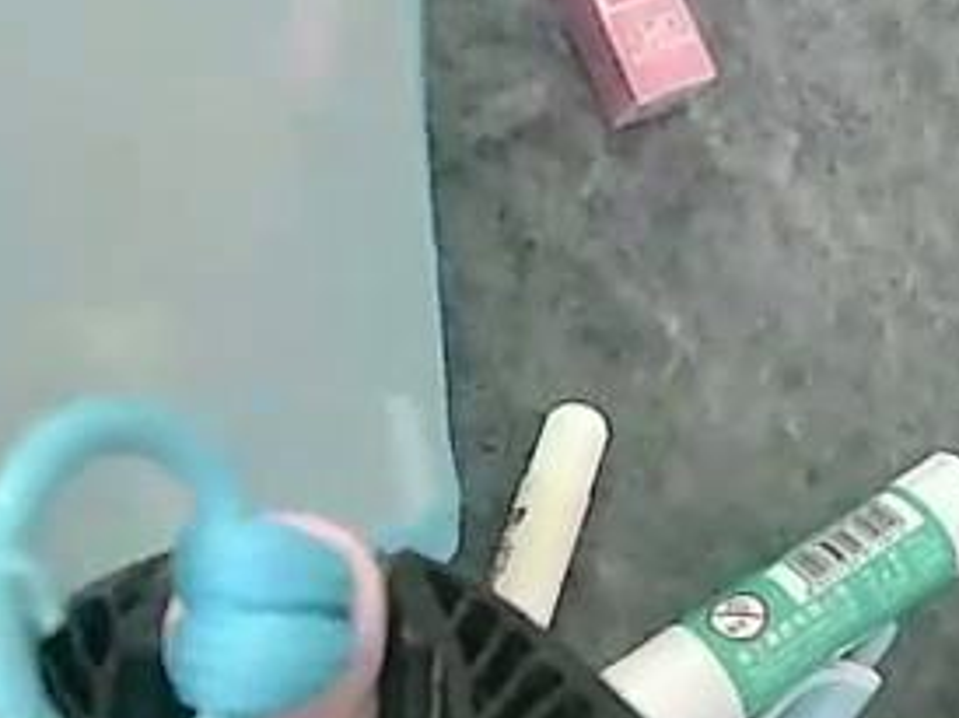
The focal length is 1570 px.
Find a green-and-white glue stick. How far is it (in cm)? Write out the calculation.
Position in the image: (740, 653)
Edge pixels: (784, 559), (843, 650)
Span in the image = sqrt((843 - 784)^2 + (650 - 559)^2) = 108 px
Real span ≈ 1.8 cm
Distance from the camera = focal length * real span / span in the image = 1570 * 1.8 / 108 = 26.2 cm
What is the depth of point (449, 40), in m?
0.28
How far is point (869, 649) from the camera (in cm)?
28.1
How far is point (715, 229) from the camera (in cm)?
28.8
